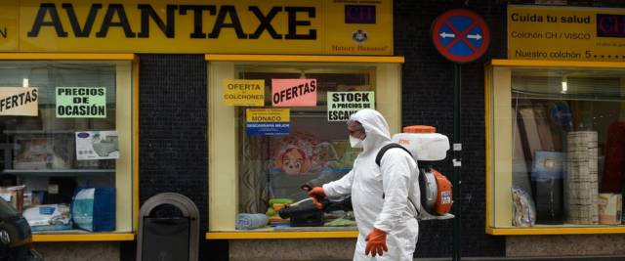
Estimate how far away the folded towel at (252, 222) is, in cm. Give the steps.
Endpoints: (235, 221), (268, 221)
Physical size ≈ 36.6 cm
Size in pixels = 268 − 235 = 33 px
Focal length ≈ 690 px
Distance from the camera = focal length × physical size ÷ size in pixels = 690 × 36.6 ÷ 33 = 765.3 cm
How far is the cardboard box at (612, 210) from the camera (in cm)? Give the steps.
Endpoints: (610, 192), (610, 225)
Physical size ≈ 37.6 cm
Size in pixels = 225 − 192 = 33 px
Distance from the camera = focal length × physical size ÷ size in pixels = 690 × 37.6 ÷ 33 = 786.2 cm
